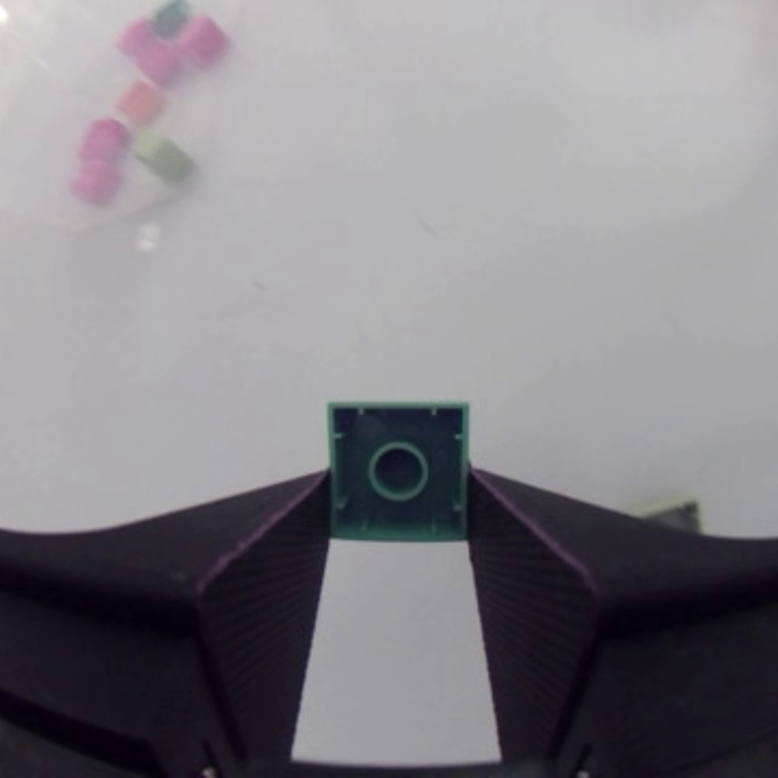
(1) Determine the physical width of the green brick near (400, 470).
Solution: About 3.1 cm
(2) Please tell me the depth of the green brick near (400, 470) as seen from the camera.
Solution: About 10.7 cm
